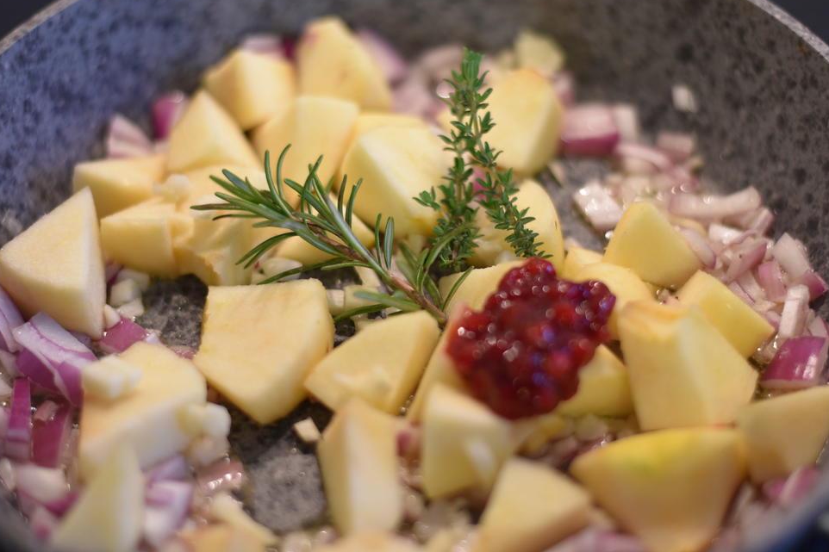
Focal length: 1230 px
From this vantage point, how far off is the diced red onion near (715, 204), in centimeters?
Depth: 35.4 cm.
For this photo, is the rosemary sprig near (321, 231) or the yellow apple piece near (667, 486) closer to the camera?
That's the yellow apple piece.
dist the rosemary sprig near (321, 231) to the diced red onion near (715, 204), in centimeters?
That's roughly 11.4 cm.
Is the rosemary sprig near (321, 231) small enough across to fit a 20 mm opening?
Nope.
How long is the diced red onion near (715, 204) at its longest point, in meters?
0.026 m, roughly.
